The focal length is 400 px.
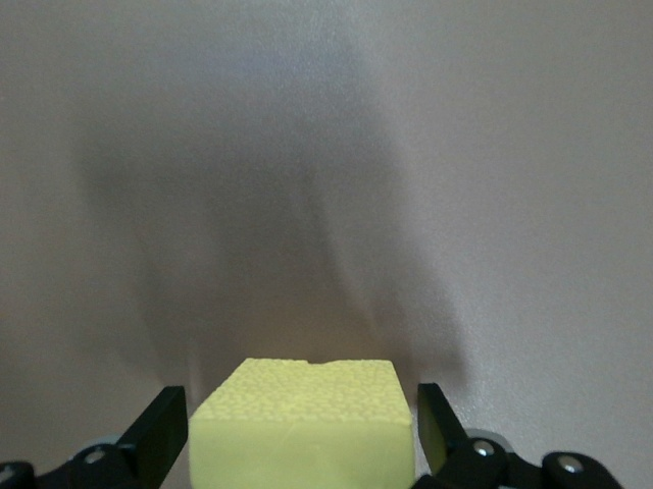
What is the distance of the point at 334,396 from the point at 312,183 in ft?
0.266

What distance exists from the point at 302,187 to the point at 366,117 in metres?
0.038

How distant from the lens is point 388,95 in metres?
0.157

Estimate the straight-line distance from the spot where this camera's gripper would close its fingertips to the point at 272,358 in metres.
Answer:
0.020

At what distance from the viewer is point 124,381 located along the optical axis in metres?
0.160

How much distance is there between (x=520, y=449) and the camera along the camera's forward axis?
15.3 centimetres

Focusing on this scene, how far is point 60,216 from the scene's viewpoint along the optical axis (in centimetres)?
16.1

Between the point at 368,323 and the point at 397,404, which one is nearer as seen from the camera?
the point at 397,404

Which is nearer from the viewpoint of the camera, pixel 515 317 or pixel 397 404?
pixel 397 404

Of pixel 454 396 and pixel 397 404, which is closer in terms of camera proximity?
pixel 397 404

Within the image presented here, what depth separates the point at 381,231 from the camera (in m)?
0.157

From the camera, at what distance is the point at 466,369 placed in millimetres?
155

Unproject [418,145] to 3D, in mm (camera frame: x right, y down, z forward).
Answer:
(36, -40, 156)

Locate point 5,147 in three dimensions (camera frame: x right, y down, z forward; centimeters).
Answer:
(-13.5, -4.1, 16.3)

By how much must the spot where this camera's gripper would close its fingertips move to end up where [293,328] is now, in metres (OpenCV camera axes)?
(-0.003, -0.027, -0.006)

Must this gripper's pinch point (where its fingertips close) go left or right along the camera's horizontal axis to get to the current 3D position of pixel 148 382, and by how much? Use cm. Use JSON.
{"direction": "left", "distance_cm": 6.3}

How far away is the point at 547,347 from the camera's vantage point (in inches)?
6.04

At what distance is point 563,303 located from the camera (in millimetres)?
153

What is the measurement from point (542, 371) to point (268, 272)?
114 mm

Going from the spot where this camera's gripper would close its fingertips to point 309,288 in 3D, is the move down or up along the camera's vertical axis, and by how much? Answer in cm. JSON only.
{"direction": "up", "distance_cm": 4.3}

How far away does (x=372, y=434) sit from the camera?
0.098 meters

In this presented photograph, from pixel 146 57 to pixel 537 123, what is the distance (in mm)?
160

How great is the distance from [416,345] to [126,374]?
0.389 ft

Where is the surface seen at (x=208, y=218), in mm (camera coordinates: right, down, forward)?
(-48, -11, 159)

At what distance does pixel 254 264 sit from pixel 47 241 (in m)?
0.087
